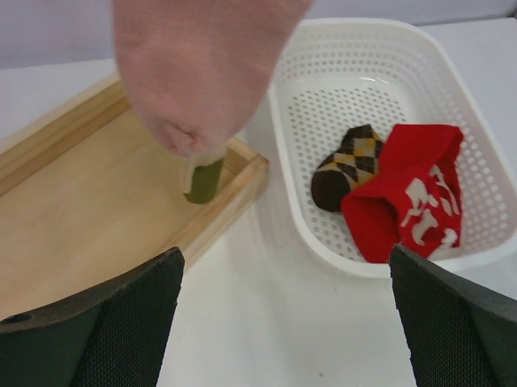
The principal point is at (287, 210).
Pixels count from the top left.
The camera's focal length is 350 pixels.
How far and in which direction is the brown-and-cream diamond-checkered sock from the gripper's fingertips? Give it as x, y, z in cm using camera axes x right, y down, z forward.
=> (7.6, -7.2, 26.5)
